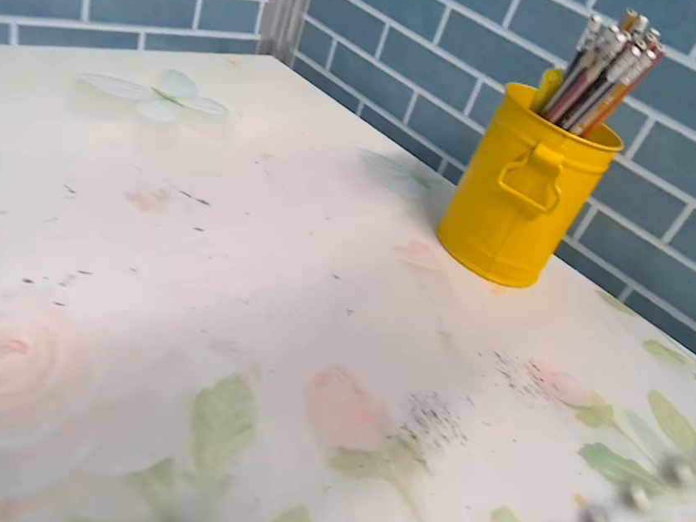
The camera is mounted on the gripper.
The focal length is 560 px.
> How wide should I open the fingers to get around the yellow cup?
82 millimeters
> What depth would a depth sensor at the camera report for the yellow cup?
374 millimeters
